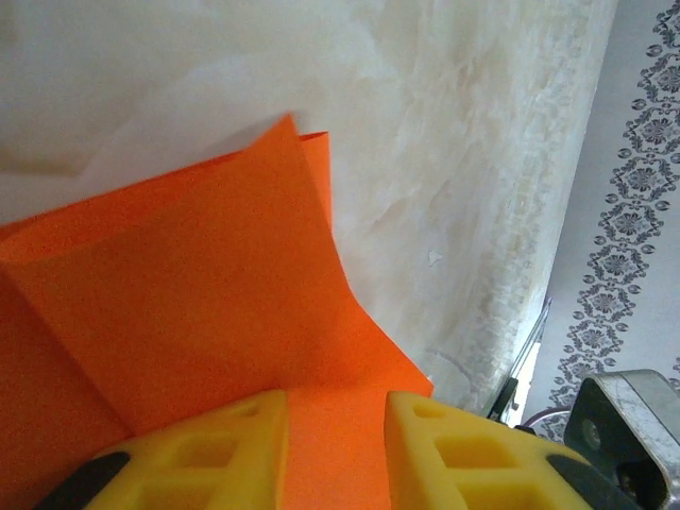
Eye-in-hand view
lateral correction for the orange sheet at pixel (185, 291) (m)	0.025 left
